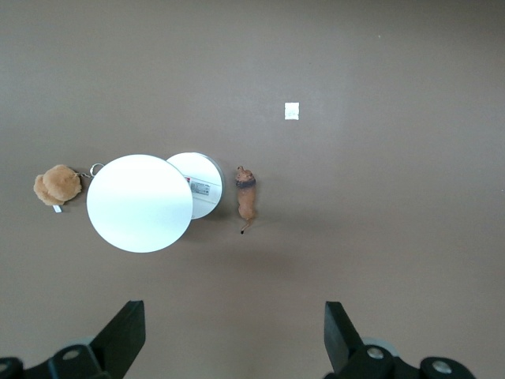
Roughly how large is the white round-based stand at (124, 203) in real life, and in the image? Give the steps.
Real size ≈ 11.9 cm
Edge pixels: (87, 203), (192, 203)
Size in the image = 192 - 87 = 105 px
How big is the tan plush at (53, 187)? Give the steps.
Real size ≈ 8.3 cm
Edge pixels: (38, 196), (77, 174)
Size in the image = √((77 - 38)² + (196 - 174)²) = 45 px
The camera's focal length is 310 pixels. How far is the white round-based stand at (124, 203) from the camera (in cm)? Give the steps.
Depth = focal length · real size / size in the image = 310 · 11.9 / 105 = 35.1 cm
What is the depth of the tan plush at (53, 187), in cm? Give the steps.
Depth = focal length · real size / size in the image = 310 · 8.3 / 45 = 57.2 cm
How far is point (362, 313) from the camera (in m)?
0.590
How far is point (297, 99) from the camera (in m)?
0.537
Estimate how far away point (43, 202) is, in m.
0.575
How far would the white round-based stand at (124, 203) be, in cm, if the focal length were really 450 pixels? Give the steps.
Depth = focal length · real size / size in the image = 450 · 11.9 / 105 = 51.0 cm
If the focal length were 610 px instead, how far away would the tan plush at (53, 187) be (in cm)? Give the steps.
Depth = focal length · real size / size in the image = 610 · 8.3 / 45 = 112.5 cm
